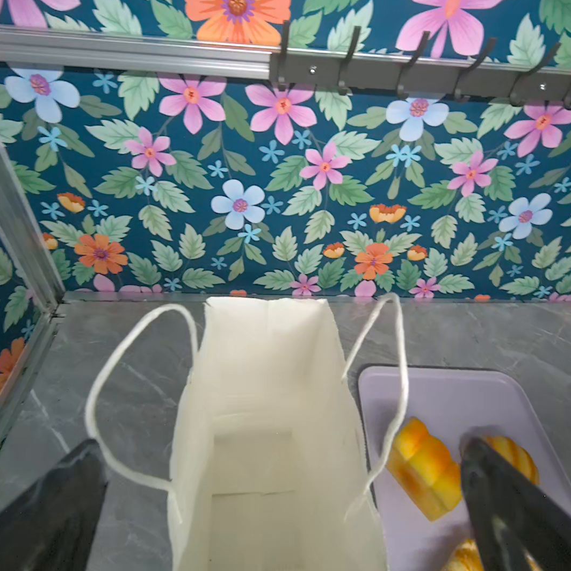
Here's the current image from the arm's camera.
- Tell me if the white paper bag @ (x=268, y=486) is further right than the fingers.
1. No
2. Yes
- 1
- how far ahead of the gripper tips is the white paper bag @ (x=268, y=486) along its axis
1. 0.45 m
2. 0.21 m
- 2
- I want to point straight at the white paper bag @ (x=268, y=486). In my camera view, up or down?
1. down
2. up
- 1
